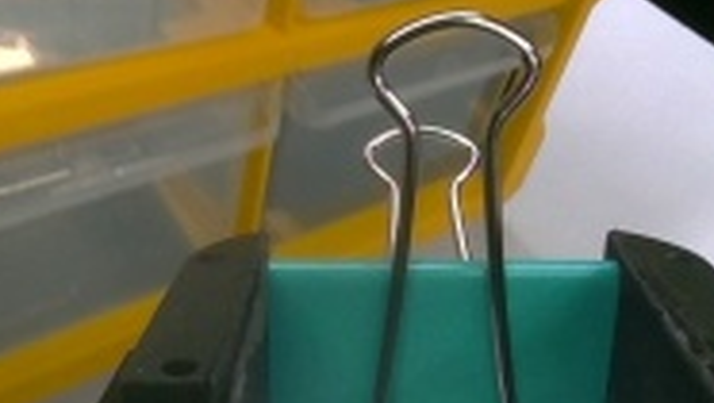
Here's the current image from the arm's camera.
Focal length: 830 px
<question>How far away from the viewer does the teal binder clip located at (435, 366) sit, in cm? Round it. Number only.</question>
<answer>9</answer>
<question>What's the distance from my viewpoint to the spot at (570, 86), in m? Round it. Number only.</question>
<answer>0.47</answer>
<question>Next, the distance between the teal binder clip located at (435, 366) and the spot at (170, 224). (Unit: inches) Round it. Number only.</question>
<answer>7</answer>
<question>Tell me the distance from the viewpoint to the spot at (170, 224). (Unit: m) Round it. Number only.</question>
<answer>0.26</answer>
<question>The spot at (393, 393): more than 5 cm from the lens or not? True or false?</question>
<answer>True.</answer>
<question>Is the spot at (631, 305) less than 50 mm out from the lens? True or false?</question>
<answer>False.</answer>
